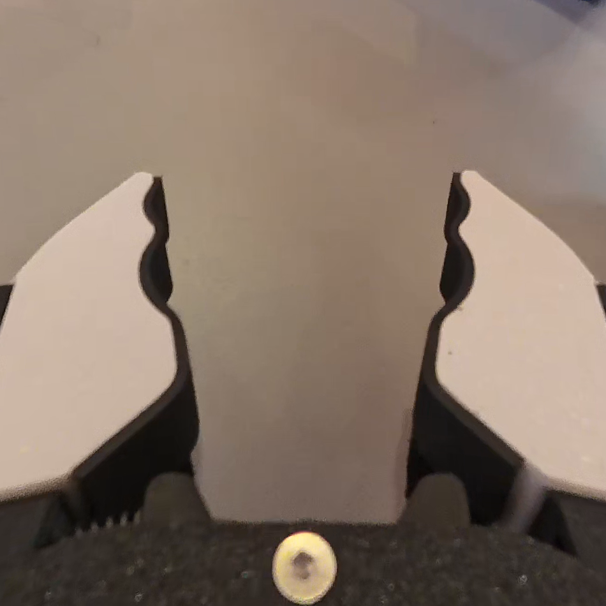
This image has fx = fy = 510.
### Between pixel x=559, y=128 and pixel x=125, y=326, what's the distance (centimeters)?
around 28.4 centimeters

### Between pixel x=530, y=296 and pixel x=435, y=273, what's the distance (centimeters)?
around 15.2 centimeters

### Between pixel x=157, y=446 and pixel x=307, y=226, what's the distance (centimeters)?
around 17.1 centimeters

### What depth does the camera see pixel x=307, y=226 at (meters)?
around 0.234 meters

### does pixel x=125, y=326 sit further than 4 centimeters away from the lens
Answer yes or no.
yes

